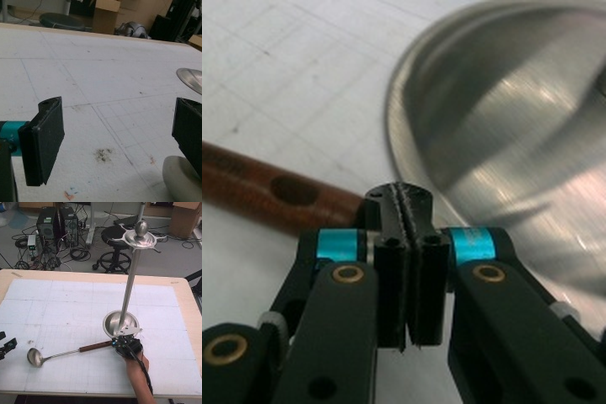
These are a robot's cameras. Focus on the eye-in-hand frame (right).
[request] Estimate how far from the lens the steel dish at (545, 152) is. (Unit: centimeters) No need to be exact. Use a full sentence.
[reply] The z-distance from the camera to the steel dish at (545, 152) is 13 cm.
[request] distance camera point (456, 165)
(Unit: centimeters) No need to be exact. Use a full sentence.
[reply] The depth of point (456, 165) is 12 cm.
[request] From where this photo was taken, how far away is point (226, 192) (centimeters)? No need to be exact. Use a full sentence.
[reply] Point (226, 192) appears at a camera distance of 10 cm.
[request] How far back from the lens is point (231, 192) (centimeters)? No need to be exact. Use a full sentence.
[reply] From the lens, point (231, 192) is about 10 cm away.
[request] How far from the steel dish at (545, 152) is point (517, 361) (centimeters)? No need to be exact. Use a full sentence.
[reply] In the real scene, point (517, 361) and the steel dish at (545, 152) are separated by 9 cm, point to point.
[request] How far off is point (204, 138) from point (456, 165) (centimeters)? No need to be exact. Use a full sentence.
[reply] The distance separating point (456, 165) and point (204, 138) is roughly 9 cm.
